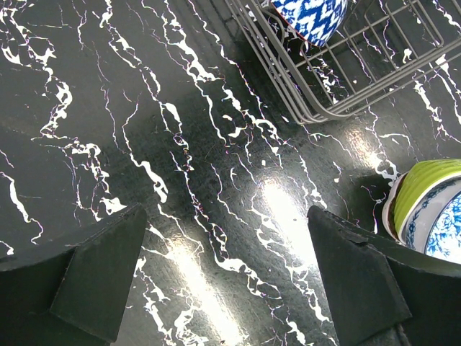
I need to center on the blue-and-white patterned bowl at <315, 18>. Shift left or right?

Right.

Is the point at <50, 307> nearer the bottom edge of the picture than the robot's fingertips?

Yes.

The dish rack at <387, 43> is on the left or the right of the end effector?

Right.

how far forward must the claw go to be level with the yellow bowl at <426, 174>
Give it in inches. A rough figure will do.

3 in.

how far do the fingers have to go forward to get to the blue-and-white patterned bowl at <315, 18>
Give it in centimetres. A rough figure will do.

19 cm.

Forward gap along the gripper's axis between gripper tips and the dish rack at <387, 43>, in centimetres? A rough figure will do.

28 cm.

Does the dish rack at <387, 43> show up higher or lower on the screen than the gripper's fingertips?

Higher.

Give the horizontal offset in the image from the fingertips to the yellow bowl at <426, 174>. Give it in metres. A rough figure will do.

Right: 0.18 m.

